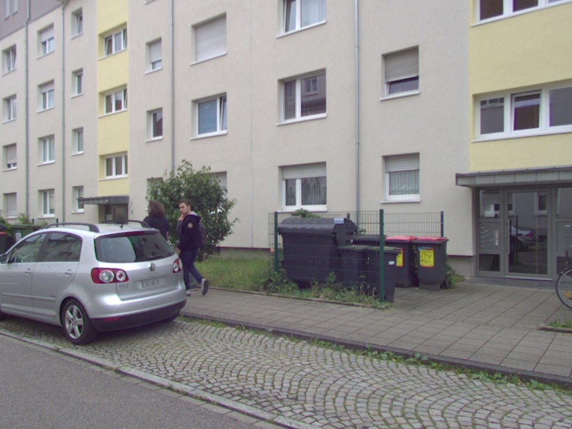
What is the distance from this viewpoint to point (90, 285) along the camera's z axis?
5962 millimetres

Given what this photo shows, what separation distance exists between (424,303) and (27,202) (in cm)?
2311

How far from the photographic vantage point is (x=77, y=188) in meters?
22.2

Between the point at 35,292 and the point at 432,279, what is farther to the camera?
the point at 432,279

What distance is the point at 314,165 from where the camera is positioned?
580 inches

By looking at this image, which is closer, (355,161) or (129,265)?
(129,265)

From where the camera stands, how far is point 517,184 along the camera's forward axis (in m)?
11.8

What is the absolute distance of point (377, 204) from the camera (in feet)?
44.0

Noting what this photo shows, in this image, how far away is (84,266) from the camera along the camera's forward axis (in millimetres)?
6018

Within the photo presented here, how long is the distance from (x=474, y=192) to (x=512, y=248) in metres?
1.52

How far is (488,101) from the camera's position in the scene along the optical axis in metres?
13.5

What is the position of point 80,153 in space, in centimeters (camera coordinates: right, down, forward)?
(-993, -289, 2218)

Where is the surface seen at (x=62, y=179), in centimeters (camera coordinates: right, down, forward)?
(-1111, -172, 2269)

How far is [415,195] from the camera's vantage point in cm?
1308

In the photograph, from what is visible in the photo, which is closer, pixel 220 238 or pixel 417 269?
pixel 417 269

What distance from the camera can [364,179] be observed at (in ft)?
44.6

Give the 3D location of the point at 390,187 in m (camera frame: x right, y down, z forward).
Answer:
(2.80, -0.73, 13.47)

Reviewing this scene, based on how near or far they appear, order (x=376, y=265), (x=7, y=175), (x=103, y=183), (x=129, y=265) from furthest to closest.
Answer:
(x=7, y=175)
(x=103, y=183)
(x=376, y=265)
(x=129, y=265)

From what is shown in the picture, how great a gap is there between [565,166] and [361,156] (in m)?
4.95

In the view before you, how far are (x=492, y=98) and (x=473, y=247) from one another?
3.55 meters

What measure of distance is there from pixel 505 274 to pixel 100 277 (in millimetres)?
9663

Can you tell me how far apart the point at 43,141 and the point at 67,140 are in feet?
9.59

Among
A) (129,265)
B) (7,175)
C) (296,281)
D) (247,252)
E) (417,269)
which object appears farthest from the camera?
(7,175)
